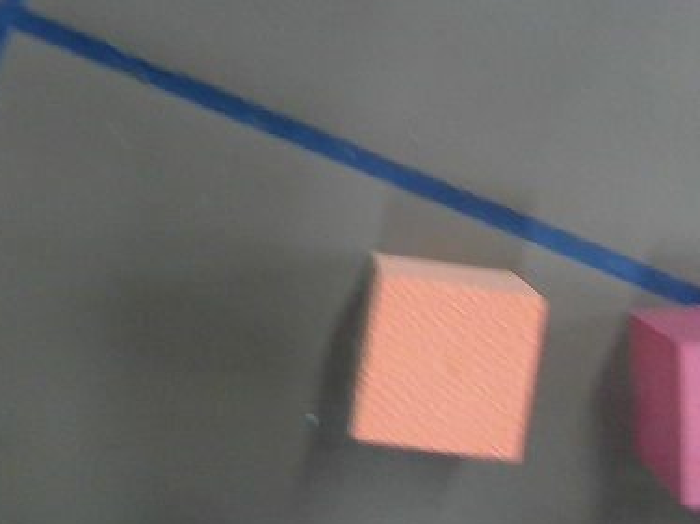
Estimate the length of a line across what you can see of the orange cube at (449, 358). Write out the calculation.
Actual span ≈ 6.2 cm
Edges: (363, 346), (535, 371)
Span in pixels = √((535 − 363)² + (371 − 346)²) = 174 px
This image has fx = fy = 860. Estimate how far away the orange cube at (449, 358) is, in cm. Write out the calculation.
Depth = focal length × actual span / span in pixels = 860 × 6.2 / 174 = 30.6 cm
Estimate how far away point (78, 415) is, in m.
0.360
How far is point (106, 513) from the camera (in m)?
0.361
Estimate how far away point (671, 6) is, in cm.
35.9
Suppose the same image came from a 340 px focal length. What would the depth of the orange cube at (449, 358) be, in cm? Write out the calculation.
Depth = focal length × actual span / span in pixels = 340 × 6.2 / 174 = 12.1 cm
